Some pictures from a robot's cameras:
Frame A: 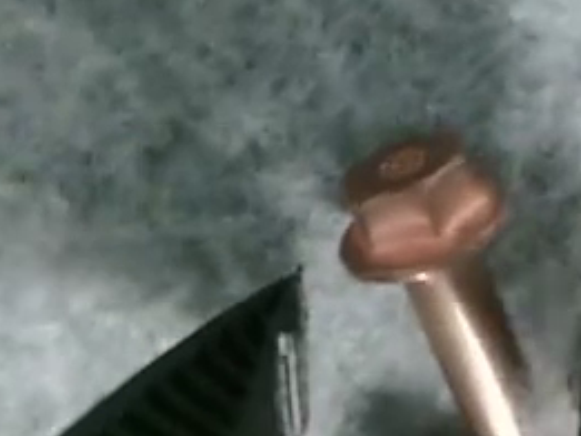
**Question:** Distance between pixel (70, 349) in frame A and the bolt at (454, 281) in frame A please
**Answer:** approx 4.7 centimeters

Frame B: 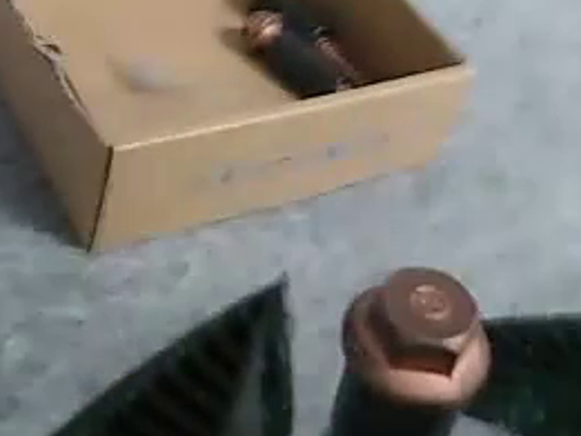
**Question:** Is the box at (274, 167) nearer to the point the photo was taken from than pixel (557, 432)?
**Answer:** no

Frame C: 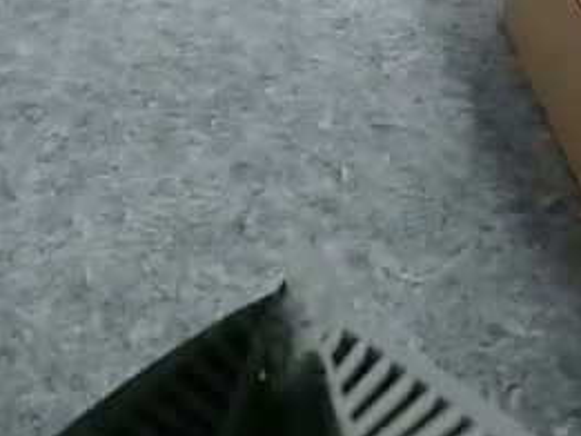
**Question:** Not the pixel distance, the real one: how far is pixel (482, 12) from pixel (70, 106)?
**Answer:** Roughly 15.5 centimeters in a straight line.

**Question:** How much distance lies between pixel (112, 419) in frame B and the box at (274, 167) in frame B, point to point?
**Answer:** roughly 25.4 centimeters

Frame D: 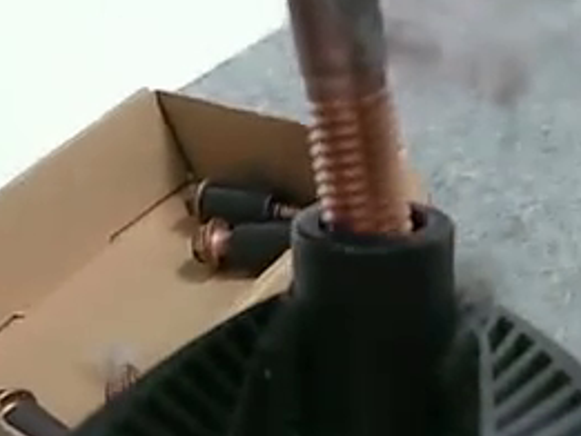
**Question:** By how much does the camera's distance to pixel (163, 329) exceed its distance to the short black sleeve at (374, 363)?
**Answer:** Estimated 26.8 centimeters.

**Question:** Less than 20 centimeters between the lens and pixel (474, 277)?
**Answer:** no

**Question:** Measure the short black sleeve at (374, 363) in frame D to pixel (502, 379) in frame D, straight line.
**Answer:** That's roughly 1.5 centimeters.

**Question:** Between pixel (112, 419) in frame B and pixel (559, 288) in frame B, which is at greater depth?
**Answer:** Pixel (559, 288) in frame B, by depth.

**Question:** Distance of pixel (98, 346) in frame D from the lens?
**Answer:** I'd estimate 39.2 centimeters.

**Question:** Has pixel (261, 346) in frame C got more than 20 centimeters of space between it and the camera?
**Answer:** no

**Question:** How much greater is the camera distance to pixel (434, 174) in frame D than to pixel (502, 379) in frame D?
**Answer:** 30.5 centimeters.

